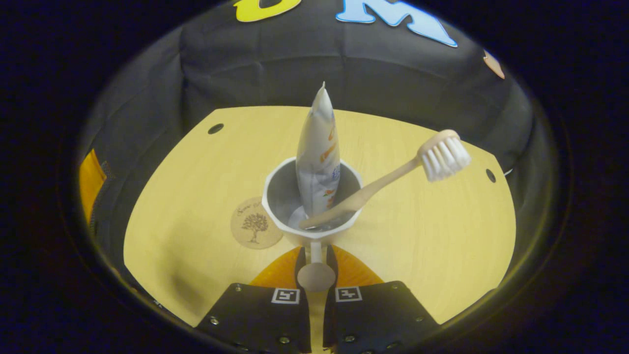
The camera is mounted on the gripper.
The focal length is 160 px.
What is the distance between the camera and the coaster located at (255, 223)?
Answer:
About 22.0 centimeters.
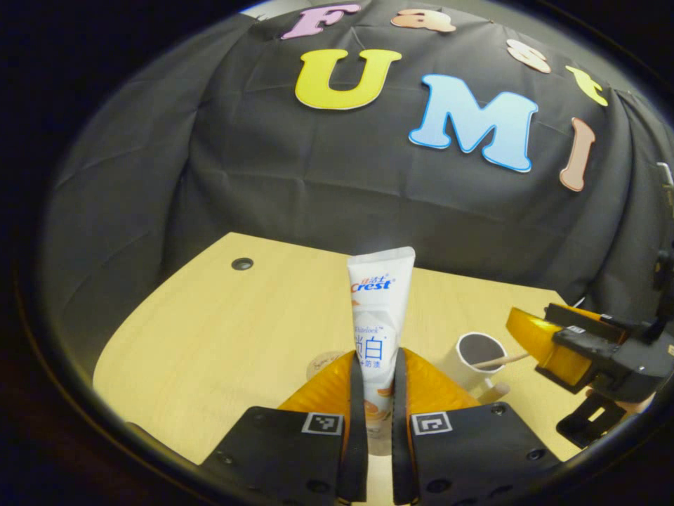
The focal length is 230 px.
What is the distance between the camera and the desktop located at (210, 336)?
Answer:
About 31.8 centimeters.
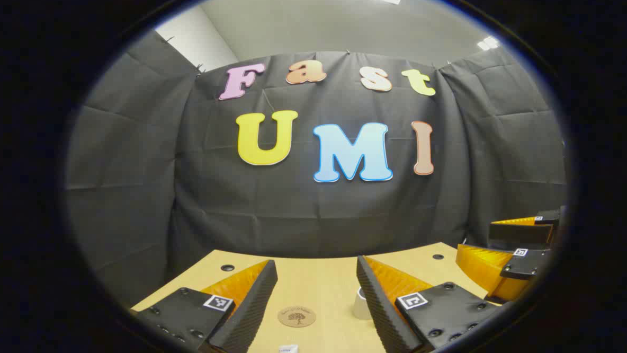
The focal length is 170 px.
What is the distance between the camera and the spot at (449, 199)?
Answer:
About 76.4 centimeters.
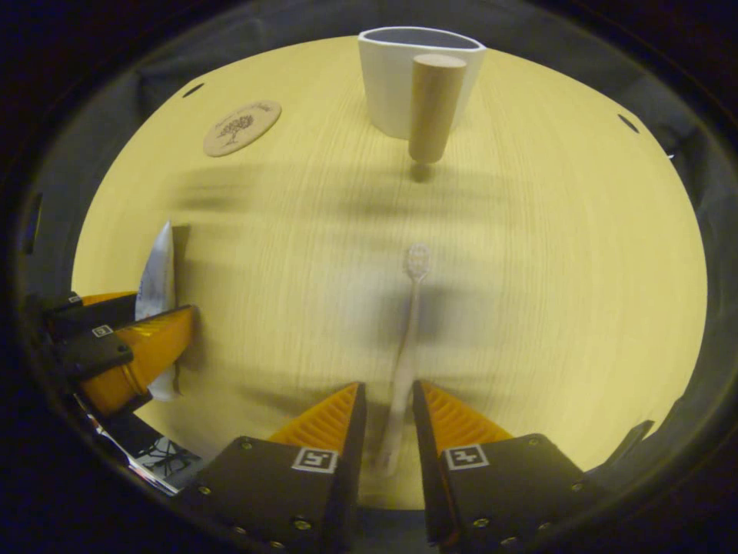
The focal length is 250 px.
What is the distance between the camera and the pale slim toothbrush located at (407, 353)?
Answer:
About 13.3 centimeters.
